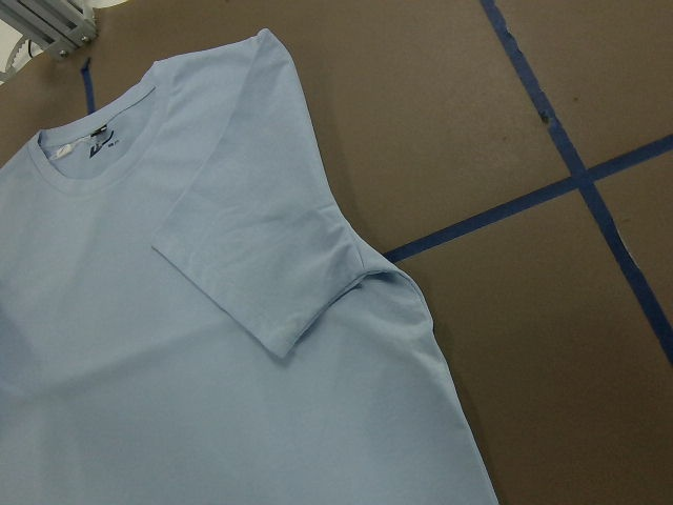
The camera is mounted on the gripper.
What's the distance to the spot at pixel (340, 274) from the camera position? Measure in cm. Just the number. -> 37.0
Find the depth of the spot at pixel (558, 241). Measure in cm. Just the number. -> 32.9
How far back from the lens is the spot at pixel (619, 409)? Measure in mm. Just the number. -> 293
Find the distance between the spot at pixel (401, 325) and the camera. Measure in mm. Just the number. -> 348
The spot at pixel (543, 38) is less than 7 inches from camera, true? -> nope
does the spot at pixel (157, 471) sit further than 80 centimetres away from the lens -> nope
